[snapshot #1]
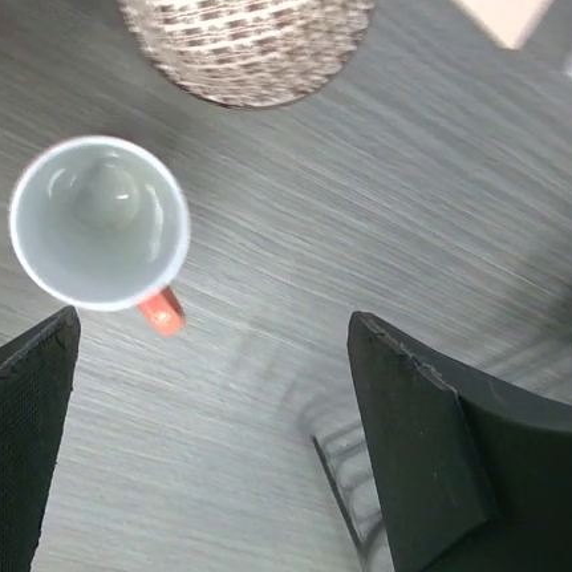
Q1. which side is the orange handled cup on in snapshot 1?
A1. Left.

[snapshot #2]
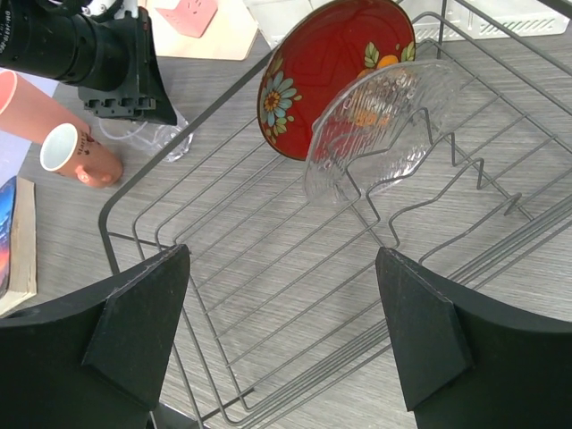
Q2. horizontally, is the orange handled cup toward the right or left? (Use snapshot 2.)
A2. Left.

